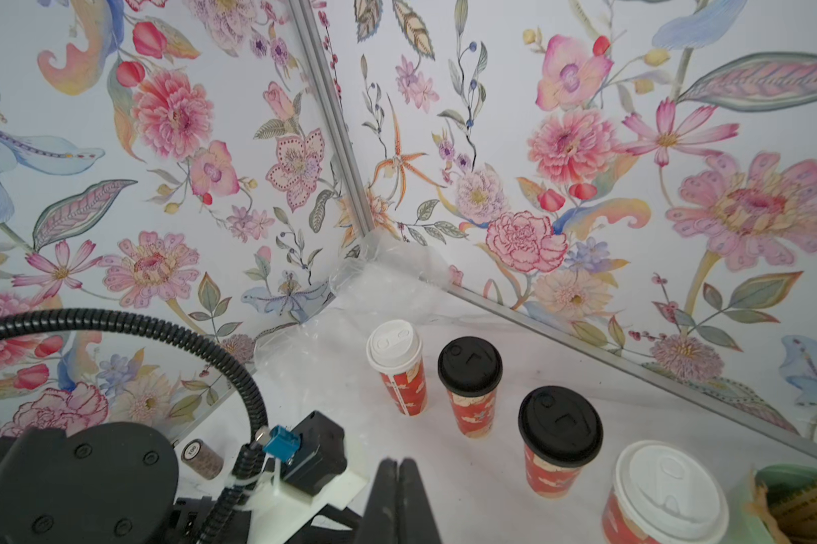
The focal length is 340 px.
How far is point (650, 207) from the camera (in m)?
0.469
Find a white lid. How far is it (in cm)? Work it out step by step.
Position in the image: (670, 495)
Edges: (642, 528), (700, 463)
Apparent size = sqrt((700 - 642)^2 + (528 - 463)^2) = 87 px
Actual size ≈ 8.3 cm
Distance = focal length * actual size / apparent size = 340 * 8.3 / 87 = 32.4 cm
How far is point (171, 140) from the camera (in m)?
0.581
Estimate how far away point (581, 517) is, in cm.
46.6
